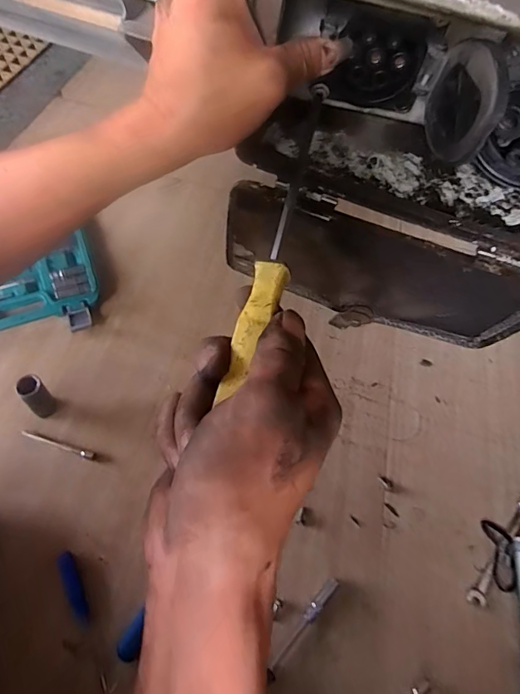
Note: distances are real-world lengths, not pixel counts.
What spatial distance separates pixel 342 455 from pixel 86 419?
1.103 ft

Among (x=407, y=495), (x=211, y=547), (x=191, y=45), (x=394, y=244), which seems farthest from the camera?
(x=407, y=495)

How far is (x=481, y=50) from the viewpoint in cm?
22.5

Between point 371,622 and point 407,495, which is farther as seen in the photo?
point 407,495

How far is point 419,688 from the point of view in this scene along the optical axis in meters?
0.49

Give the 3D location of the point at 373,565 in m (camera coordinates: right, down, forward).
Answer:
(0.127, 0.238, 0.554)

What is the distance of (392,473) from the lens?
0.60m

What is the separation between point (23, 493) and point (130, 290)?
1.003ft

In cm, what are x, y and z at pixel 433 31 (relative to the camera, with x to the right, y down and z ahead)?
(10.6, -19.2, 24.6)

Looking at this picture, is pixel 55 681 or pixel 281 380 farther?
pixel 55 681

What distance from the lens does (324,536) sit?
1.850 feet

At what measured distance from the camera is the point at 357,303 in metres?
0.36

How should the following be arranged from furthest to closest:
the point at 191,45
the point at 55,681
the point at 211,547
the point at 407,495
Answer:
the point at 407,495 > the point at 55,681 > the point at 191,45 > the point at 211,547

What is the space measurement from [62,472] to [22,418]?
0.09 m

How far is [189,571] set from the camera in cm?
18.5

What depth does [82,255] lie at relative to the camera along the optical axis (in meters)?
0.67

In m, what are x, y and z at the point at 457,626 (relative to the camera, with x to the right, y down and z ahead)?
(0.206, 0.284, 0.525)

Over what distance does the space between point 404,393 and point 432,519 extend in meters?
0.16

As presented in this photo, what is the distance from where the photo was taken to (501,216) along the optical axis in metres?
0.30

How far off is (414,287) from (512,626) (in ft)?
1.35

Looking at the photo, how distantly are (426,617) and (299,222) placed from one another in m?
0.45

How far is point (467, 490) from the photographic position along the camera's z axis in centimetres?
60.1
